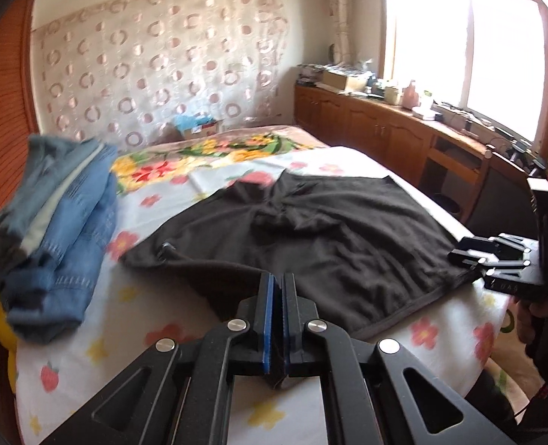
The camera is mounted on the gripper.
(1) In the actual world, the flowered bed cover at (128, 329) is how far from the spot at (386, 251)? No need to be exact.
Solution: roughly 28 cm
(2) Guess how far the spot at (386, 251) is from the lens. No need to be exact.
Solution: roughly 24 cm
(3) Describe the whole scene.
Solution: This is a bedroom where a dark garment with long sleeves lies spread across a bed with a flowery cover. Folded blue and grey-green clothes are piled on the left, and a pale patterned curtain hangs at the back. A wooden cabinet with assorted items on top stands near a bright window, and black gripper parts show at the bottom and right.
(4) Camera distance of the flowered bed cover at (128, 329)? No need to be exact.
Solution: roughly 17 cm
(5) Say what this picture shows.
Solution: A dark long-sleeved garment is spread out on a bed with a floral cover, with gripper jaws reaching in from the bottom edge and a stack of folded clothes on the left.
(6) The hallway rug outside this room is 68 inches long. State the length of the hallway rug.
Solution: The hallway rug is 68 inches long.
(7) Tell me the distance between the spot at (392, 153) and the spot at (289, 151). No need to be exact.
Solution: roughly 72 cm
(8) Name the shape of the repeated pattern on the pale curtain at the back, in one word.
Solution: Circles
